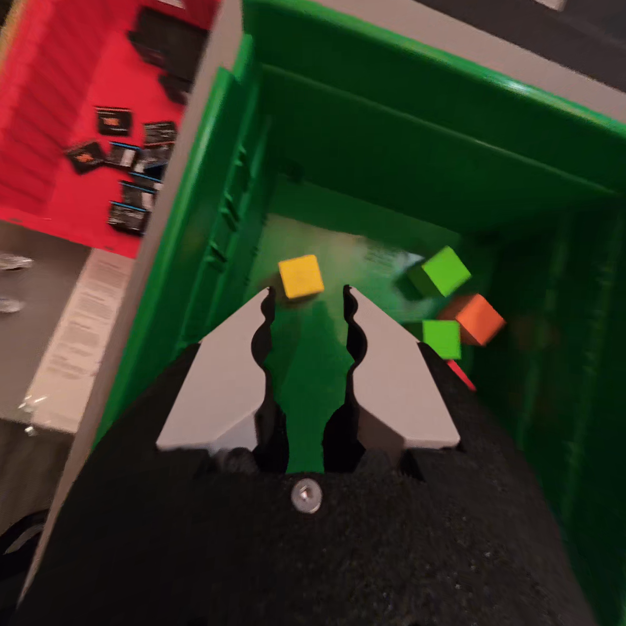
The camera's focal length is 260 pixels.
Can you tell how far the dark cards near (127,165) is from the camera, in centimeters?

Approximately 42.8 centimeters.

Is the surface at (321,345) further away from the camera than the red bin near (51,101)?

no

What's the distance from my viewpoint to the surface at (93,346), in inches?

17.1 inches.

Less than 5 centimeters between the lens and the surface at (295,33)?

no

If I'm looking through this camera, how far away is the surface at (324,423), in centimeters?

Approximately 19.3 centimeters.

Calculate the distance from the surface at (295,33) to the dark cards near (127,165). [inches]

It's about 17.9 inches.

